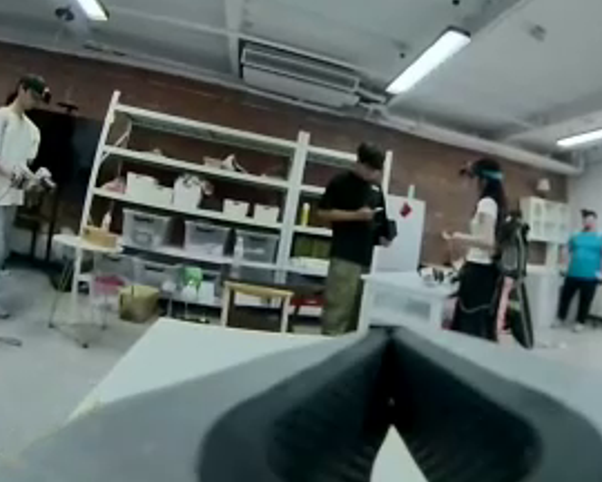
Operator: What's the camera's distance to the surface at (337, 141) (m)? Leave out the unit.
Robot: 3.99
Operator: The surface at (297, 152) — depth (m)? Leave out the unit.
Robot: 3.29
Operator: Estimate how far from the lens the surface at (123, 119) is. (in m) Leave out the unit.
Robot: 3.43
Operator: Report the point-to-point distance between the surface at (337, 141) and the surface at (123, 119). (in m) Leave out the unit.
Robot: 2.47
